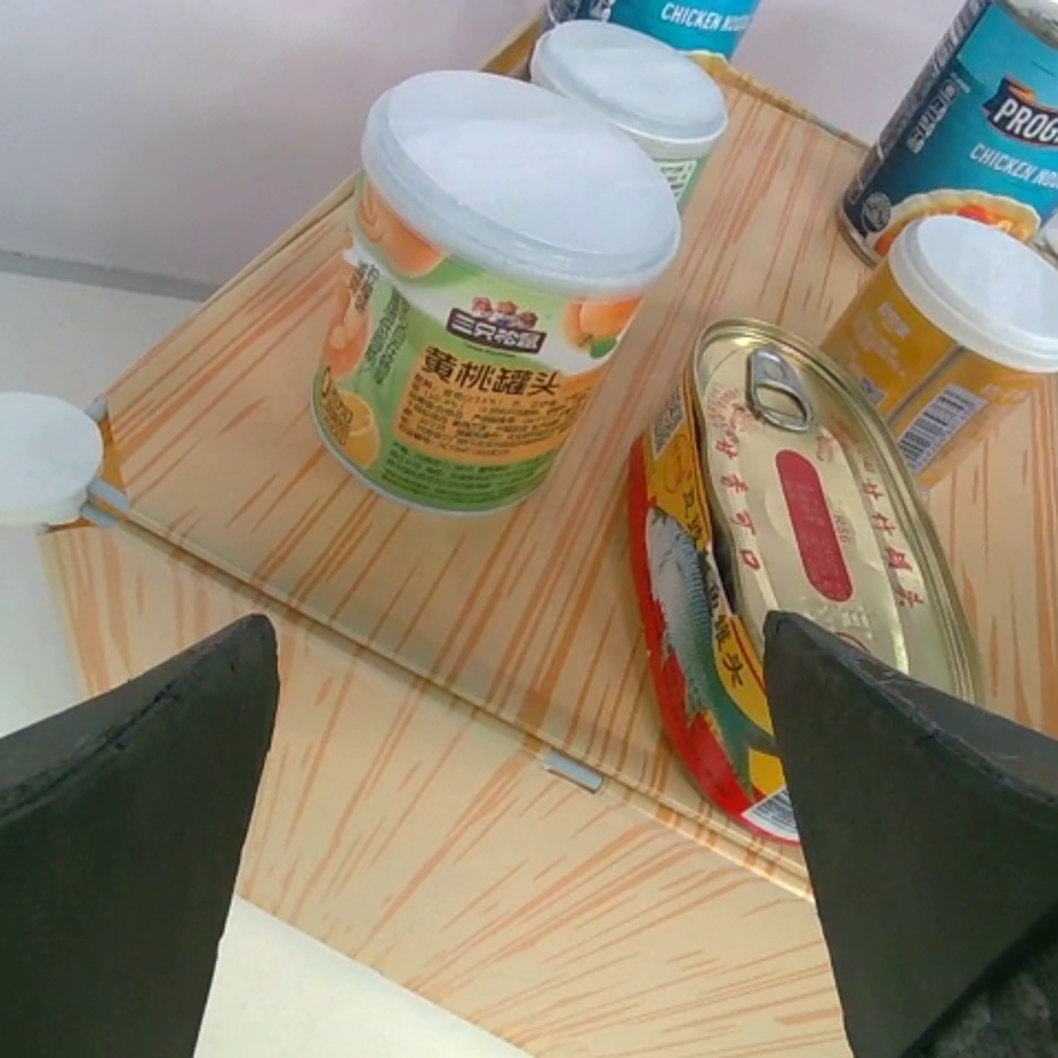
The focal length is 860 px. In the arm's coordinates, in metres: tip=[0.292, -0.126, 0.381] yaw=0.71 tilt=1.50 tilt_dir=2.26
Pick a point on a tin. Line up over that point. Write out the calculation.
Tin: pixel (772, 494)
Where the gripper would land: (289, 965)
Offset right in the image ≈ 0.077 m
Offset up in the image ≈ 0.065 m
Image right, in the arm's axes = (cos(yaw), sin(yaw)) = (cos(0.71), sin(0.71)) = (0.758, 0.652)
Image up, in the arm's axes = (-sin(yaw), cos(yaw)) = (-0.652, 0.758)
Move = offset right × image right + offset up × image up = 0.077 × (0.758, 0.652) + 0.065 × (-0.652, 0.758) = (0.016, 0.099) m
Target = tip + move = (0.292, -0.126) + (0.016, 0.099) = (0.308, -0.027) m
Distance to move = √(0.016² + 0.099²) = 0.100 m
Lined up before moving (within 0.02 m)? 0.100 ≥ 0.02, so no
